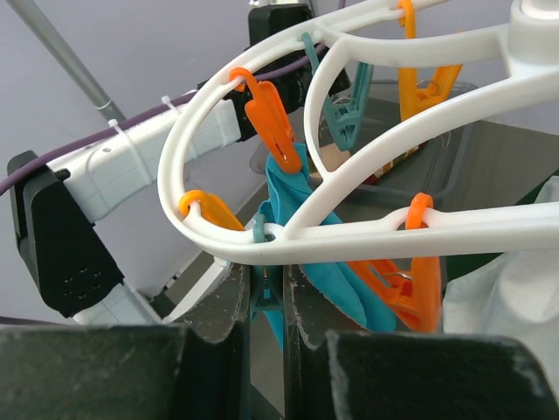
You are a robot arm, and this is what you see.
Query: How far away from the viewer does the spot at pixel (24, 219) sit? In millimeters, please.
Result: 287
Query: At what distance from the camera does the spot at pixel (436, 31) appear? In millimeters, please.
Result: 660
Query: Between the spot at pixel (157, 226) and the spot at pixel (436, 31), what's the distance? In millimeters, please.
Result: 697
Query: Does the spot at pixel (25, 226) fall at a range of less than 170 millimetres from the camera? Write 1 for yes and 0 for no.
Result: 0
